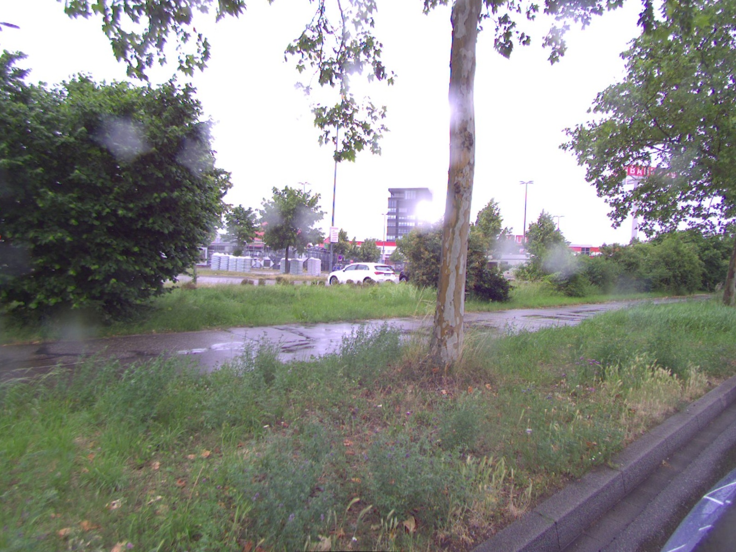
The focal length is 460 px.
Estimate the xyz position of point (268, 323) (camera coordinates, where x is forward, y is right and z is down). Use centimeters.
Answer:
(1049, -230, 105)

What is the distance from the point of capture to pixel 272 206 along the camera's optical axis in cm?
3751

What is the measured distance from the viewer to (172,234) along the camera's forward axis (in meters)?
8.73

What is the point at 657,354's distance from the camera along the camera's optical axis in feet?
20.6

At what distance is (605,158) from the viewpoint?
1452 cm

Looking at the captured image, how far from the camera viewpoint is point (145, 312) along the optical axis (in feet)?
32.4

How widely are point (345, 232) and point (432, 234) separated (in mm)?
36929

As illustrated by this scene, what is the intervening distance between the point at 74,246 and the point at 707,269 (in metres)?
37.5

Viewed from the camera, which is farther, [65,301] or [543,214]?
[543,214]

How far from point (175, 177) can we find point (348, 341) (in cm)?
435

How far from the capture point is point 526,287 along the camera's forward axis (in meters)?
21.3

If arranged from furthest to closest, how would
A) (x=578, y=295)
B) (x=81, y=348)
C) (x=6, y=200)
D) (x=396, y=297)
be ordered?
1. (x=578, y=295)
2. (x=396, y=297)
3. (x=6, y=200)
4. (x=81, y=348)

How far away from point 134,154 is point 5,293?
3107 millimetres

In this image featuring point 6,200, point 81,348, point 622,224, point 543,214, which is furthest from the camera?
point 543,214

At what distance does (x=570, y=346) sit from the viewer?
7.72 metres

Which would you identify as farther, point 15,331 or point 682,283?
point 682,283

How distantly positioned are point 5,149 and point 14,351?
4.04m

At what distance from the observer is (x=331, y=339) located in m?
8.92

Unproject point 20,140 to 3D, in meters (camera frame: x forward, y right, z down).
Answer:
(7.60, -5.98, -2.24)

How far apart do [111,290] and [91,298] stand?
0.53 m

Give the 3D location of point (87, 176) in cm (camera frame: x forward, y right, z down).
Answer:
(780, -491, -167)

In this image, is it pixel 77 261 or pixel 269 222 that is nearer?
pixel 77 261

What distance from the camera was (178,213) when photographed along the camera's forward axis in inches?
380
